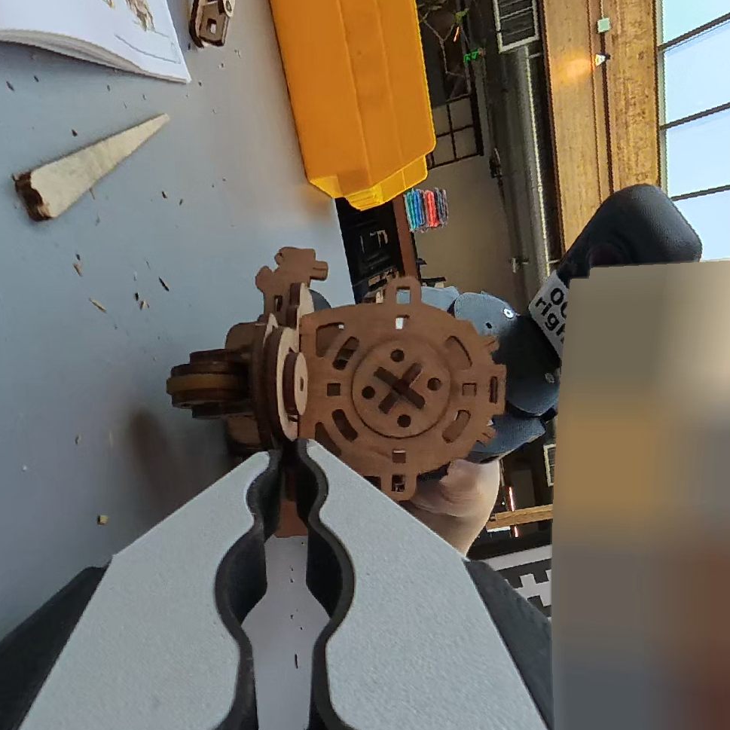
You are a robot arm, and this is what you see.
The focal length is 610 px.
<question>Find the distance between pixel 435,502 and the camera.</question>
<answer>The depth is 346 millimetres.</answer>
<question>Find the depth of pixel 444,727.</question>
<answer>Its depth is about 64 millimetres.</answer>
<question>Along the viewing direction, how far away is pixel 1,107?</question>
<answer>Its depth is about 123 millimetres.</answer>
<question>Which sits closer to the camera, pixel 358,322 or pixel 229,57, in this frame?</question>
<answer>I'd say pixel 358,322.</answer>
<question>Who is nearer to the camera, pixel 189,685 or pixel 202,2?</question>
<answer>It's pixel 189,685.</answer>
